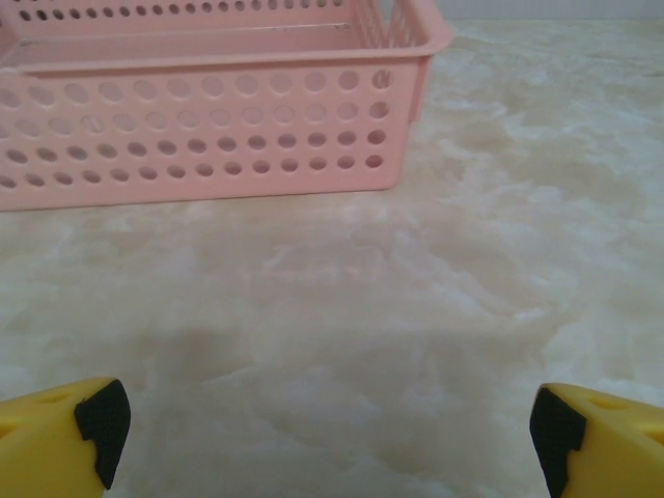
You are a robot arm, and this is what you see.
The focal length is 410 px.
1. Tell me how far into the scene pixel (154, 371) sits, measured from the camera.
Approximately 16.4 centimeters.
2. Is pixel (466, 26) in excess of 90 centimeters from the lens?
No
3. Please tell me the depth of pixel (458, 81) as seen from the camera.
The depth is 31.3 centimeters.
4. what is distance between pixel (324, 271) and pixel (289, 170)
approx 5.8 centimeters
